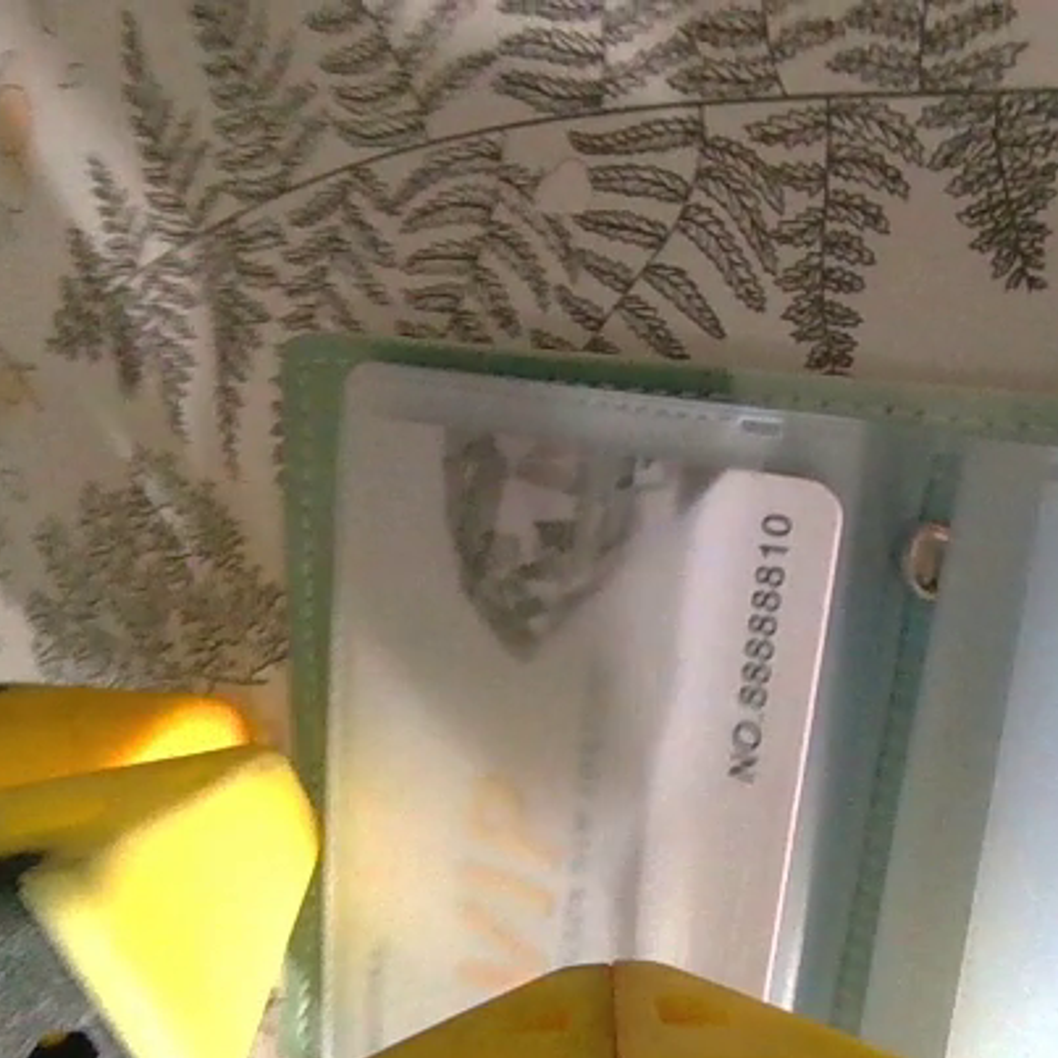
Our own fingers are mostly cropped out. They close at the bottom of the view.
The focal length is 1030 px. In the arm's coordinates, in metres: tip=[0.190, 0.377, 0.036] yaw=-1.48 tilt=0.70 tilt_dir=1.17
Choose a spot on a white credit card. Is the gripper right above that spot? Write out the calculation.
White credit card: at (578, 631)
Going straight down, the gripper lands at: (715, 947)
Gap right in the image ≈ -0.016 m
Gap up in the image ≈ 0.033 m
Image right, in the arm's axes = (cos(yaw), sin(yaw)) = (cos(-1.48), sin(-1.48)) = (0.091, -0.996)
Image up, in the arm's axes = (-sin(yaw), cos(yaw)) = (0.996, 0.091)
Move = gap right × image right + gap up × image up = -0.016 × (0.091, -0.996) + 0.033 × (0.996, 0.091) = (0.031, 0.019) m
Target = tip + move = (0.190, 0.377) + (0.031, 0.019) = (0.221, 0.396) m
Length of the move = √(0.031² + 0.019²) = 0.036 m
Lined up (within 0.02 m)? 0.036 ≥ 0.02, so no
